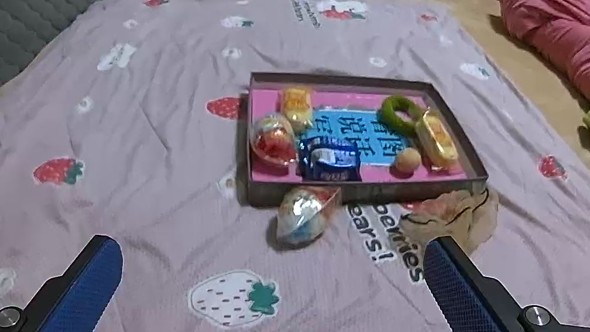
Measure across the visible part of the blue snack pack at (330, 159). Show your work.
Physical size: about 7.3 cm
Edges: (299, 159), (359, 159)
Apparent size = 359 - 299 = 60 px
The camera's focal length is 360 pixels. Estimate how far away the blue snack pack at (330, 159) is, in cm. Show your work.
Distance = focal length * physical size / apparent size = 360 * 7.3 / 60 = 43.8 cm
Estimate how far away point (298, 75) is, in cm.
56.2
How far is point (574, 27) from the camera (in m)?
0.71
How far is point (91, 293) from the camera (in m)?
0.09
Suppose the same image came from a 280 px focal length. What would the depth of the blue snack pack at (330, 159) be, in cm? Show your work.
Distance = focal length * physical size / apparent size = 280 * 7.3 / 60 = 34.1 cm
